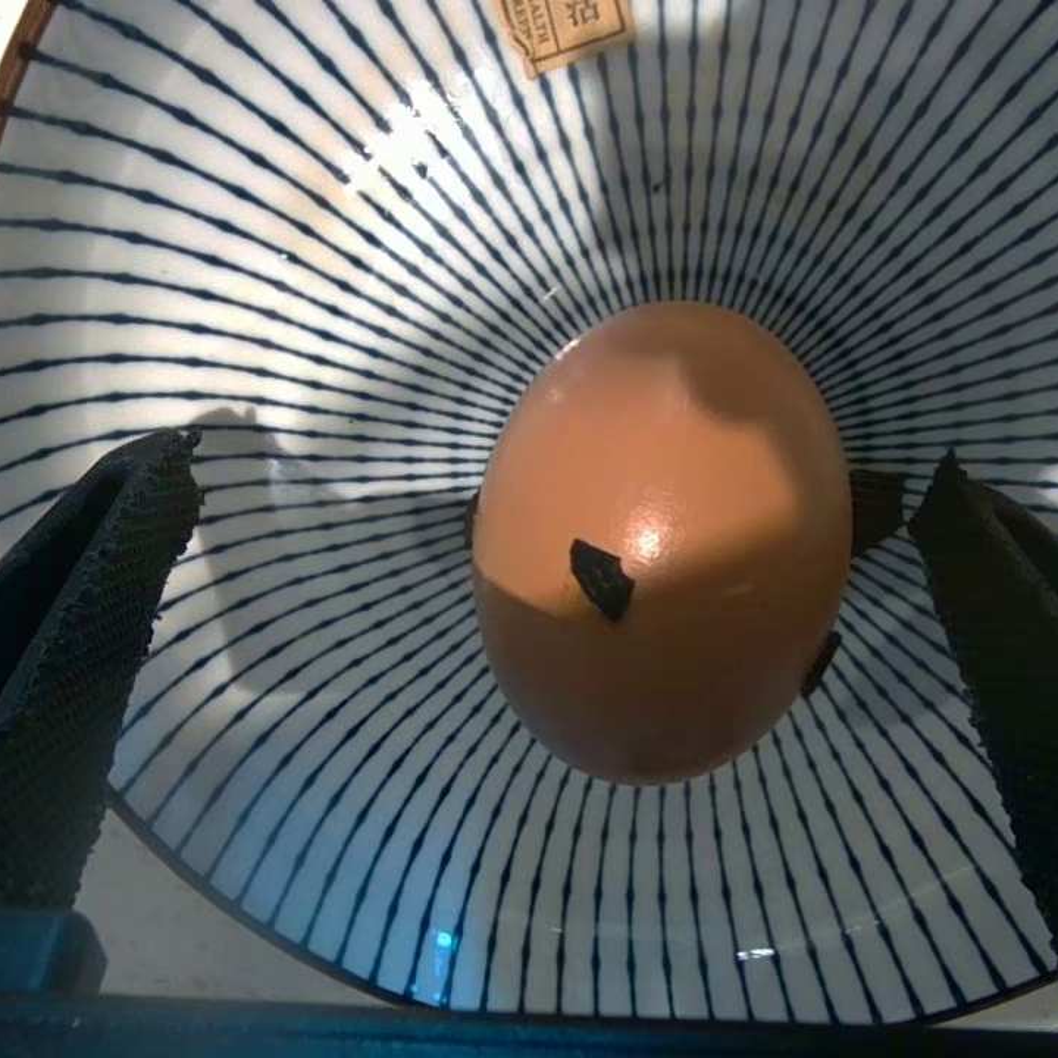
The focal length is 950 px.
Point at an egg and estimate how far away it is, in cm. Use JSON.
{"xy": [661, 535], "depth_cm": 9.4}
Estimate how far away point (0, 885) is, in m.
0.076
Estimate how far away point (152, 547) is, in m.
0.111
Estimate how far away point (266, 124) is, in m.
0.115
